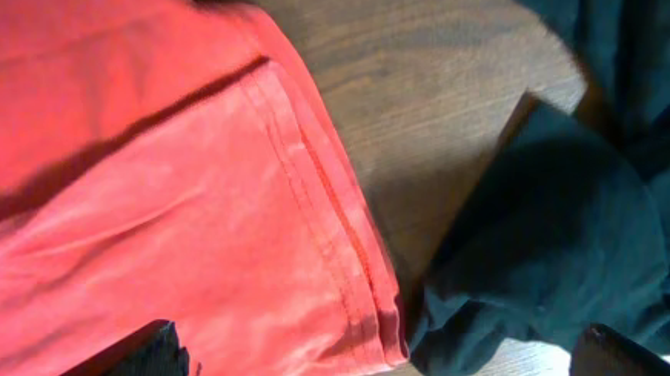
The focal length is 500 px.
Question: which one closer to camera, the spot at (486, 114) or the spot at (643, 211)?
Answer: The spot at (643, 211).

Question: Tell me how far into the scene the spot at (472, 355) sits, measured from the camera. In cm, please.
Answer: 23.2 cm.

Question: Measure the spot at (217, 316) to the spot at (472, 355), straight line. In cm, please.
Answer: 12.7 cm.

